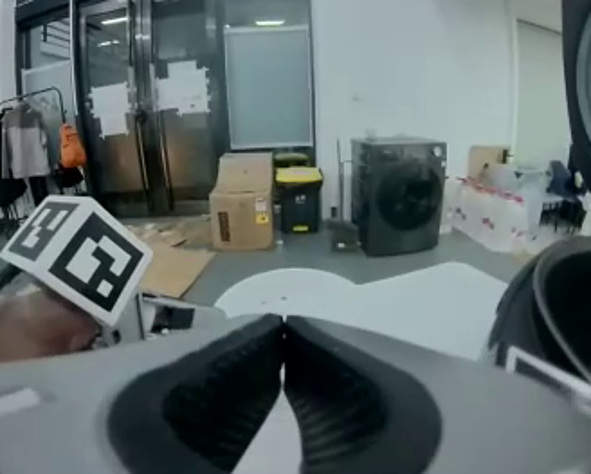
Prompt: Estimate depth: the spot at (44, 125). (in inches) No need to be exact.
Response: ~83 in.

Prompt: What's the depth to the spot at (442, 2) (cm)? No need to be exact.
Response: ~191 cm.

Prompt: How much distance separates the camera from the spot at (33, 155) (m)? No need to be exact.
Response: ~2.09 m.

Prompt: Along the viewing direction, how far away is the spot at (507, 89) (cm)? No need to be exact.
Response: ~235 cm.

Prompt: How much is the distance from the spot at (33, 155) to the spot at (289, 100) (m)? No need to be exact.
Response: ~2.86 m.

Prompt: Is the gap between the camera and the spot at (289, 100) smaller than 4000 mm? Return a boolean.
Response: True

